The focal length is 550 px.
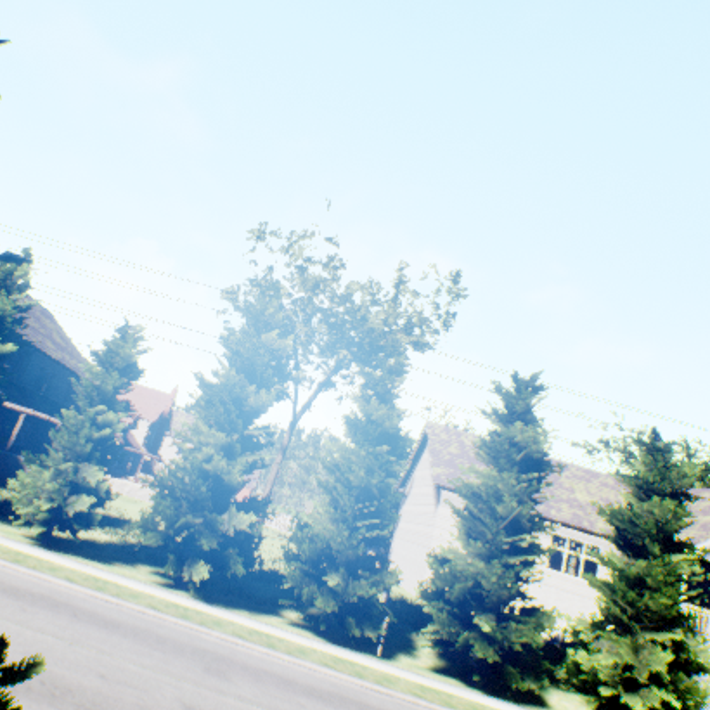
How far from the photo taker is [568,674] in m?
22.1

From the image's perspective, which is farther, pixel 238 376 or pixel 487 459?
pixel 487 459

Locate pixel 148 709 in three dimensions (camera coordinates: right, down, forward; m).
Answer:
(-3.70, 6.25, 9.66)

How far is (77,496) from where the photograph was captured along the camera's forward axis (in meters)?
19.7

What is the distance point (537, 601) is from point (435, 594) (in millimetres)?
12455

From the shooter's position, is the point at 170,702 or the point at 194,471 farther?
the point at 194,471

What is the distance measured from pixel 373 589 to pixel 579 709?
8812 mm

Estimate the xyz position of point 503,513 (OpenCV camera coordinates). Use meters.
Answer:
(5.29, 5.84, 21.62)

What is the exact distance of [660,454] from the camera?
23791 mm

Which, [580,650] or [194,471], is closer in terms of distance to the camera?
[194,471]

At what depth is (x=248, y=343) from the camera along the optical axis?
21.4m

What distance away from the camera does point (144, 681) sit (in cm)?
1078

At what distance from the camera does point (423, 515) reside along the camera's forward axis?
34.7 metres

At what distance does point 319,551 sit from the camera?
68.1 ft

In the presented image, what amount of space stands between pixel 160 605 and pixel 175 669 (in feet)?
16.3

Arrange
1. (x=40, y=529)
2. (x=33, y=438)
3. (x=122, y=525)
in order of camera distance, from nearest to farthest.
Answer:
1. (x=40, y=529)
2. (x=122, y=525)
3. (x=33, y=438)

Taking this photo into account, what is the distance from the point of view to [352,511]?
2107 cm

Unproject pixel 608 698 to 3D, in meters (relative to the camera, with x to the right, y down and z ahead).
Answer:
(9.17, 12.69, 22.45)

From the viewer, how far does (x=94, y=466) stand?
2000cm

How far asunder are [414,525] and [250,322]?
1984cm

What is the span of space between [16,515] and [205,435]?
32.5 ft

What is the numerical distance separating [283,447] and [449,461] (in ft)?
42.0

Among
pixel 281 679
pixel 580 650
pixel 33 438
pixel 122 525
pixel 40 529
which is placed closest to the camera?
pixel 281 679
